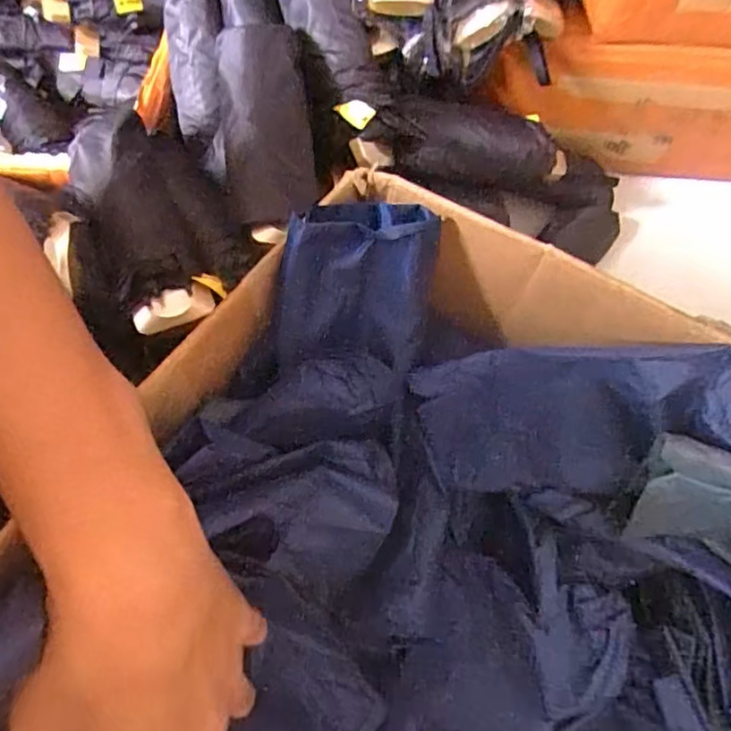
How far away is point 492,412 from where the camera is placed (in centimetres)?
31.6

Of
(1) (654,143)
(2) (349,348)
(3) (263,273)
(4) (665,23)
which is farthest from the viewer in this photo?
(1) (654,143)

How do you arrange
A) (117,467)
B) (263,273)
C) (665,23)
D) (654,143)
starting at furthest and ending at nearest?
(654,143) → (665,23) → (263,273) → (117,467)

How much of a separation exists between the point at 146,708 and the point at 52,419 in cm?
10.3

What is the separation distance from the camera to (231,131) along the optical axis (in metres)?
0.424

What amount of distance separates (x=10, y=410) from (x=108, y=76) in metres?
0.572

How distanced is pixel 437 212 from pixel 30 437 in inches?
7.44

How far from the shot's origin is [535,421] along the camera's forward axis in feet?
1.029

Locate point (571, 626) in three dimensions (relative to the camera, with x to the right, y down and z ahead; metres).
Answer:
(0.094, 0.120, 0.321)

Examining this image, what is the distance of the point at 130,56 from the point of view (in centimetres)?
62.9

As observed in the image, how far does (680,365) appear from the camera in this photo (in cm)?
27.9

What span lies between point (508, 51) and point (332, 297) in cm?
33.8

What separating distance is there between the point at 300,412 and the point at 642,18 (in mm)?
430

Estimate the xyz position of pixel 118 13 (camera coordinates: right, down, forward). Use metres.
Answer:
(-0.257, -0.366, 0.602)

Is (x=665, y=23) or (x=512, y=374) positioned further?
(x=665, y=23)

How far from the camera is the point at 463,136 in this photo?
51.5 cm

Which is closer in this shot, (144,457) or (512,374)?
(144,457)

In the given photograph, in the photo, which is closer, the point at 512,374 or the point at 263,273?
the point at 263,273

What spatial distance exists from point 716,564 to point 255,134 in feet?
1.163

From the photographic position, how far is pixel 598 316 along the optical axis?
0.293m

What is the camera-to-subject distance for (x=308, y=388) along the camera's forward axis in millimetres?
302

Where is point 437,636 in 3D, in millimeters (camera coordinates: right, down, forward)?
(33, 131, 331)

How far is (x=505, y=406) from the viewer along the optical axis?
0.313 m
